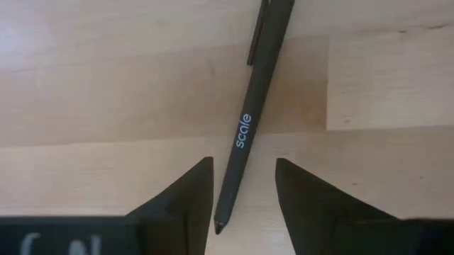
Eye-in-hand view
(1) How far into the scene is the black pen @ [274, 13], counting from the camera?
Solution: 11 centimeters
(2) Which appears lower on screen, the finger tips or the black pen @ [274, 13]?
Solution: the finger tips
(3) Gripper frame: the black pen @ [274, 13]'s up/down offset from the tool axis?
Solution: up 7 centimeters
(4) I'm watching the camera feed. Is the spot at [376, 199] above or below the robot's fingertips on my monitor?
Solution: below
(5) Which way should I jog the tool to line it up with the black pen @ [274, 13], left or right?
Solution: right
